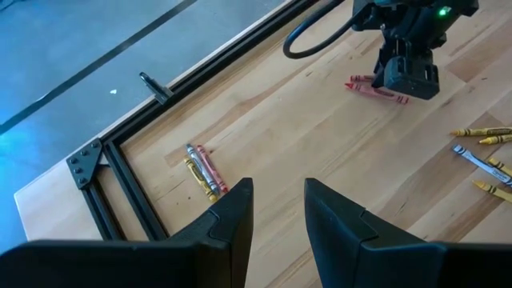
**Estimate how much forward motion is left before the fingertips come level with the yellow crayon at (189,163).**
26.1 centimeters

**how much further forward from the fingertips to the blue crayon at (458,148)**
22.2 centimeters

**To grab the yellow crayon at (189,163), do I steer left or right?**
Left

**Estimate how far the blue crayon at (458,148) sits to the left or right of the gripper tips.**
Right 25.4 centimeters

